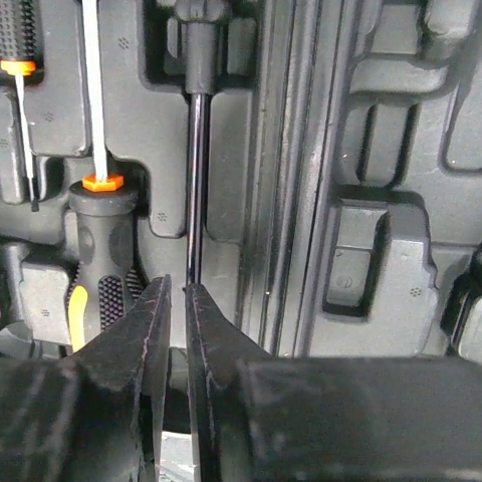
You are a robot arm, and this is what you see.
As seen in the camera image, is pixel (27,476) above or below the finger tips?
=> Below.
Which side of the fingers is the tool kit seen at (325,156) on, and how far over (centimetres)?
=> 4.4 cm to the right.
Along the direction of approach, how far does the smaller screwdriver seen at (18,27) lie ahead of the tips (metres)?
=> 0.059 m.
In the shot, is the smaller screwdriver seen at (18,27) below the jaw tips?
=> Nope.
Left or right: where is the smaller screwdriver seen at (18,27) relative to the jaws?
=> Left.
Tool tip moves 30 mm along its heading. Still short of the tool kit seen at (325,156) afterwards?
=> Nope.
